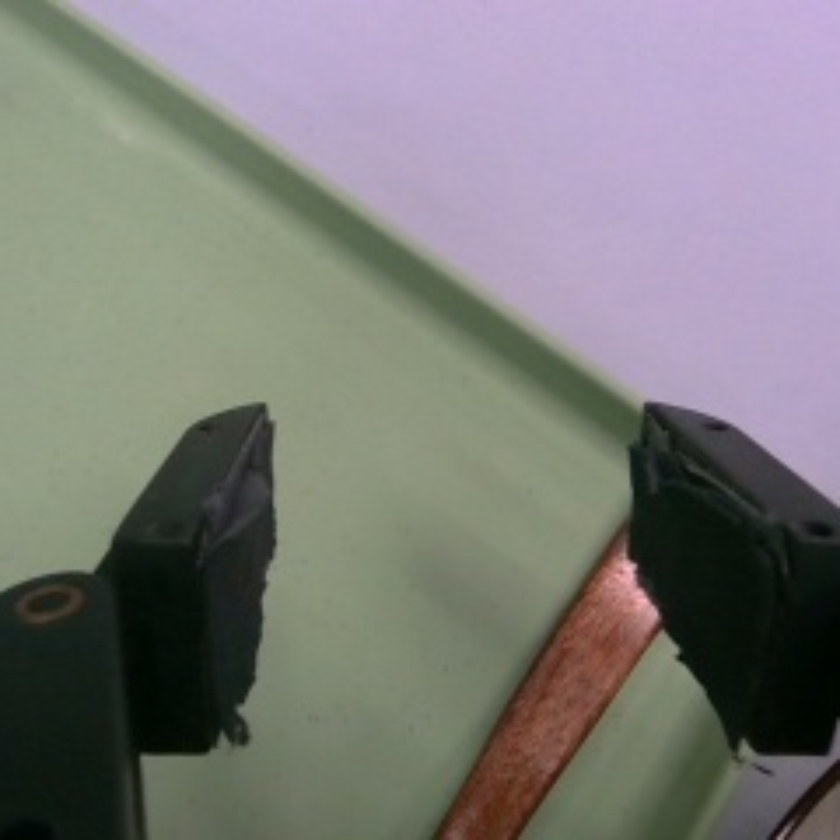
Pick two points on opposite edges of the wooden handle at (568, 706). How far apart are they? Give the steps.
Physical size ≈ 1.3 cm
Endpoints: (527, 680), (592, 721)
Size in pixels = √((592 − 527)² + (721 − 680)²) = 77 px
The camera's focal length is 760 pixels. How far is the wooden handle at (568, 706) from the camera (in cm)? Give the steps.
Depth = focal length × physical size ÷ size in pixels = 760 × 1.3 ÷ 77 = 12.8 cm
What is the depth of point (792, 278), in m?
0.179
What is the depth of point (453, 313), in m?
0.162
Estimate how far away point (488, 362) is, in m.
0.161
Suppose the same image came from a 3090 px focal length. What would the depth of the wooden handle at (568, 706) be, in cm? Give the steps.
Depth = focal length × physical size ÷ size in pixels = 3090 × 1.3 ÷ 77 = 52.2 cm
